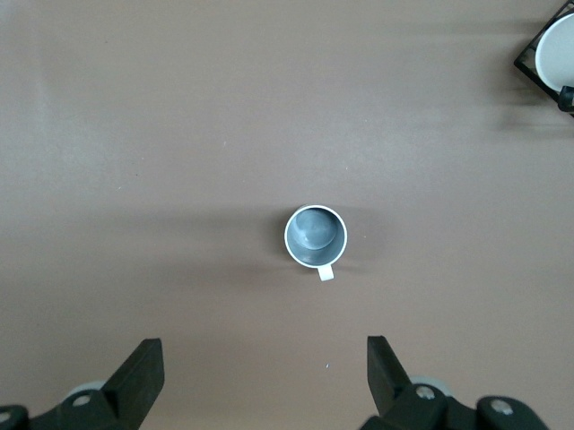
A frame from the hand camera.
is it lined up with the cup near (316, 230) within 4.3 cm or not
No.
how far forward along the tool axis is the cup near (316, 230) relative to the finger tips
Answer in a sentence.
To be level with the cup near (316, 230), the gripper must still advance 38.5 cm.
